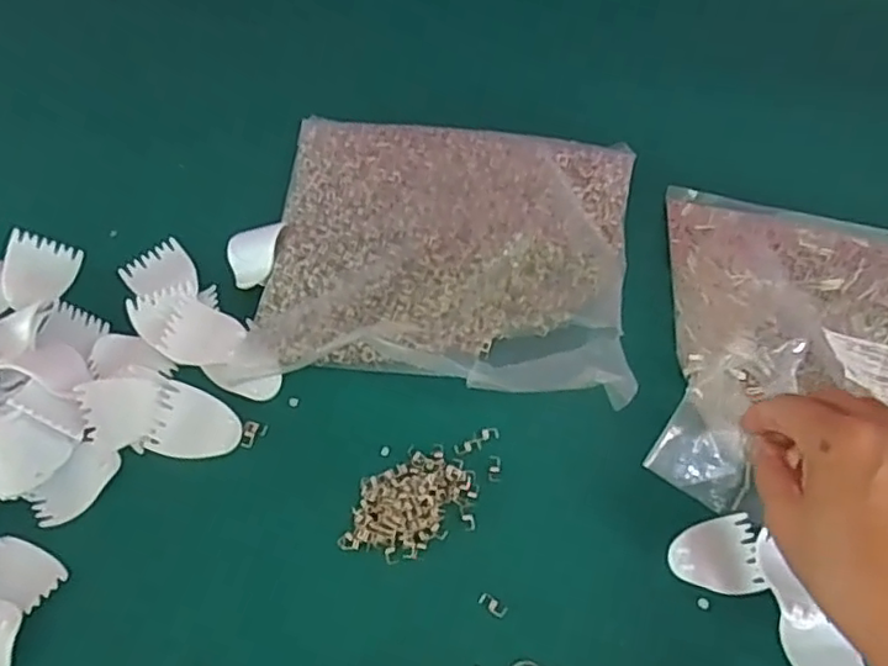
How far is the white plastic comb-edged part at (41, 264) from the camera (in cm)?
43.4
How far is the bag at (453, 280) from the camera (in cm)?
45.4
